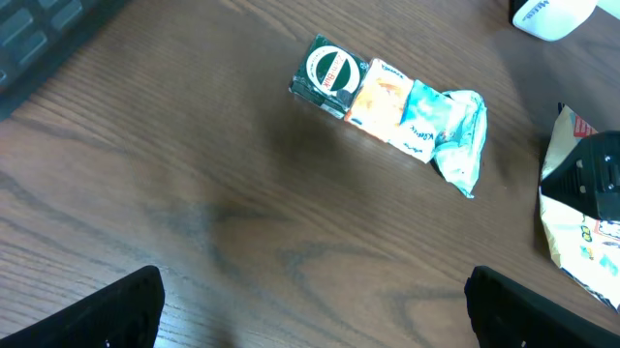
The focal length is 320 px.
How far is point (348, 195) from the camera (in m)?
0.306
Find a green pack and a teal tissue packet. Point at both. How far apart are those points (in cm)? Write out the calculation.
Green pack: at (325, 82), depth ≈ 30.4 cm
Teal tissue packet: at (440, 134), depth ≈ 32.1 cm
Difference across the image ≈ 12.7 cm
Depth difference = 32.1 - 30.4 = 1.7 cm
Straight-line distance = sqrt(difference across the image^2 + depth difference^2) = sqrt(12.7^2 + 1.7^2) = 12.8 cm
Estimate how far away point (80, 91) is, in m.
0.262
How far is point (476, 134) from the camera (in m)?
0.329
